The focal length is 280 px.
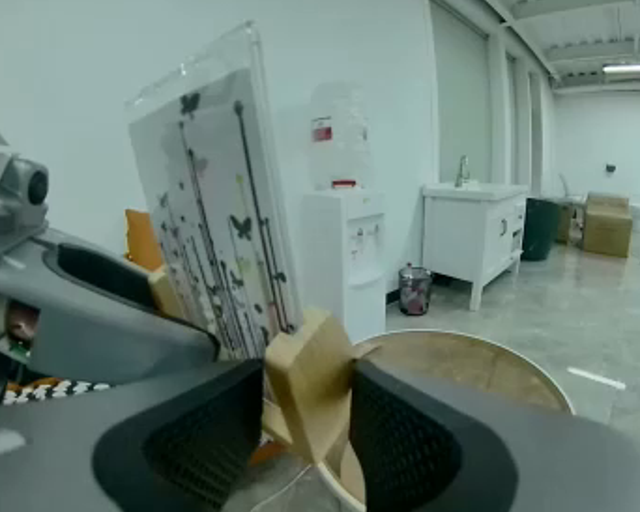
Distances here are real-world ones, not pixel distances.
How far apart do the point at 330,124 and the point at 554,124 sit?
5.338 m

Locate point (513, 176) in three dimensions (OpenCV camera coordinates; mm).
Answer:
(2760, -1063, 3484)

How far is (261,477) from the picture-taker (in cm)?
77.1

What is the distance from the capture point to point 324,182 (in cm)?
121.3

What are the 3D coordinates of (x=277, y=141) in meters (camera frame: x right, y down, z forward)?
(-0.190, -0.522, 1.204)

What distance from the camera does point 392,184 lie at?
171.7 cm

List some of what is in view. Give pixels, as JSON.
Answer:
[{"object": "panel", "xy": [212, 215]}]

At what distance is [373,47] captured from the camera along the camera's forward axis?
141.8 centimetres

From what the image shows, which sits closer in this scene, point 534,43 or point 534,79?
point 534,43

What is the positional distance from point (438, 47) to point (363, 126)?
1750mm

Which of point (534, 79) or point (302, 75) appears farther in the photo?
point (534, 79)

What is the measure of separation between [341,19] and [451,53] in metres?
1.576

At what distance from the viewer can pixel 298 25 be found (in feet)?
3.667

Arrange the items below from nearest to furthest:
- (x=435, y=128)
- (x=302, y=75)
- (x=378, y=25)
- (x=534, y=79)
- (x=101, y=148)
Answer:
1. (x=101, y=148)
2. (x=302, y=75)
3. (x=378, y=25)
4. (x=435, y=128)
5. (x=534, y=79)

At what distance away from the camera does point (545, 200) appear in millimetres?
2175

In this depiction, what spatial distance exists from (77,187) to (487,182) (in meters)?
3.666

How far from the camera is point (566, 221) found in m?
2.967

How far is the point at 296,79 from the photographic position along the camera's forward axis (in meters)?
1.187
